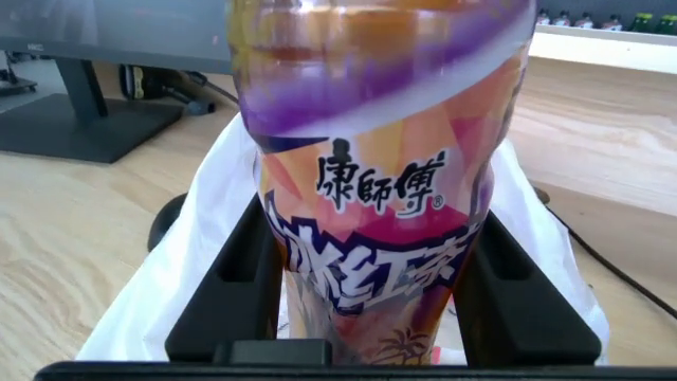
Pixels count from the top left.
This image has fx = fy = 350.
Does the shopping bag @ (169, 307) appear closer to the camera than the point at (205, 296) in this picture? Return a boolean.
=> false
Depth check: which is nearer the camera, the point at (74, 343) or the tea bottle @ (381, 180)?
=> the tea bottle @ (381, 180)
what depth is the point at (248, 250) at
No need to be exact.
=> 93 millimetres
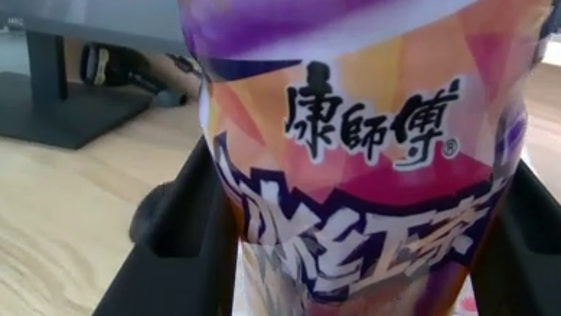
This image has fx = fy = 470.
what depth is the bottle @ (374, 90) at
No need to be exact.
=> 63 millimetres
